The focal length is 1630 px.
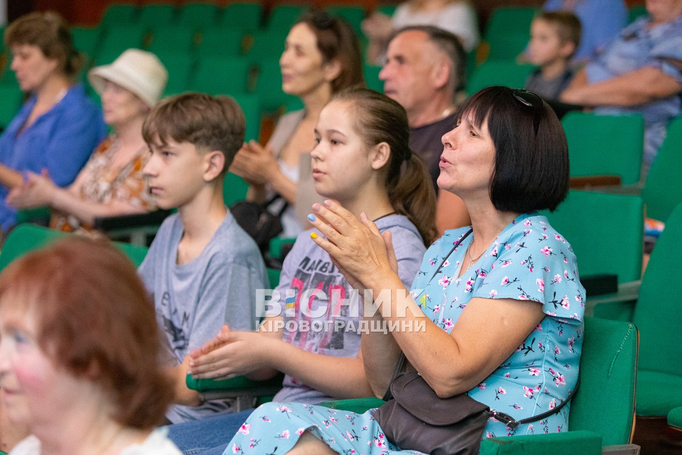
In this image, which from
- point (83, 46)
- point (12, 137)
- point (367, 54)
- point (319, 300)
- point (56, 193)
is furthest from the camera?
point (83, 46)

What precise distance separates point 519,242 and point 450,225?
142 cm

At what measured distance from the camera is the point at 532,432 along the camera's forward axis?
279 centimetres

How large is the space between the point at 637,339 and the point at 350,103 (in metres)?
1.17

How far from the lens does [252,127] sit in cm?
683

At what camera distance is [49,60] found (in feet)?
23.1

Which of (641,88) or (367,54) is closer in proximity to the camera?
(641,88)

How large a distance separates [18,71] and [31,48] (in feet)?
0.39

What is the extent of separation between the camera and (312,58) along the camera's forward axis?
5.95 metres

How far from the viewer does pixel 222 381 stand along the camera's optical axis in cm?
347

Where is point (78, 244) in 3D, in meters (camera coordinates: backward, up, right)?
(-1.86, -0.02, -0.30)

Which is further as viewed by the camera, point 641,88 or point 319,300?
point 641,88

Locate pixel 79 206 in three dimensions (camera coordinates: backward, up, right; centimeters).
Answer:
(-589, 8, -95)

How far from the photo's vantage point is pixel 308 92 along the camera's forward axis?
597cm

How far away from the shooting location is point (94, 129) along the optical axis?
700 cm

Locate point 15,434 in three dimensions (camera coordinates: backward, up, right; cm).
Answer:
(-312, -40, -62)

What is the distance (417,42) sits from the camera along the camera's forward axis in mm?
5541

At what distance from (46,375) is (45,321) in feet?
0.25

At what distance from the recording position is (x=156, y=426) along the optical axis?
6.62ft

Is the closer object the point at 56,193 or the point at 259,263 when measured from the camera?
the point at 259,263

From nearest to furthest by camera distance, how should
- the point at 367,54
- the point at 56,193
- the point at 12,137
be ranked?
1. the point at 56,193
2. the point at 12,137
3. the point at 367,54

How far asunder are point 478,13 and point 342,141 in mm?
9035

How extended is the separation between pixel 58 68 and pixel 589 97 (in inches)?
90.4
